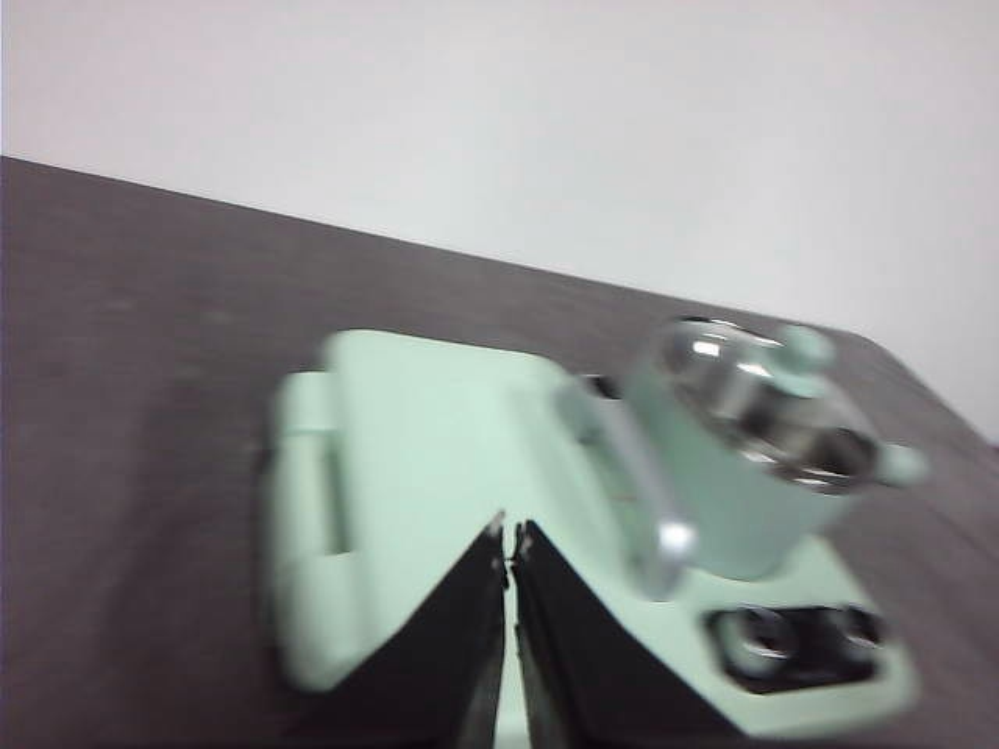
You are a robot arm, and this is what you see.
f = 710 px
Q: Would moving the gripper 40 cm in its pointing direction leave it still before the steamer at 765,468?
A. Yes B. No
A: B
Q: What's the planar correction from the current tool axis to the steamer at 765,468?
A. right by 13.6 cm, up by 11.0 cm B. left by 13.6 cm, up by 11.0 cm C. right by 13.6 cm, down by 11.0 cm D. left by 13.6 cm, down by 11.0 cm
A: C
